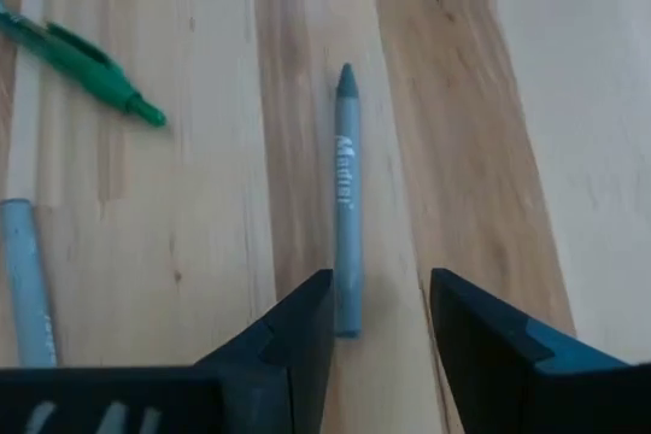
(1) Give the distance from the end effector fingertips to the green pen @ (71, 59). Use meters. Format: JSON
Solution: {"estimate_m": 0.128}
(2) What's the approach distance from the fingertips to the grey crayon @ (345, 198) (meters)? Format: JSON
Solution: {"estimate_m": 0.020}
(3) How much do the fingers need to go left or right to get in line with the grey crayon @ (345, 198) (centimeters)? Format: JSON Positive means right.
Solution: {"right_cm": -1.2}
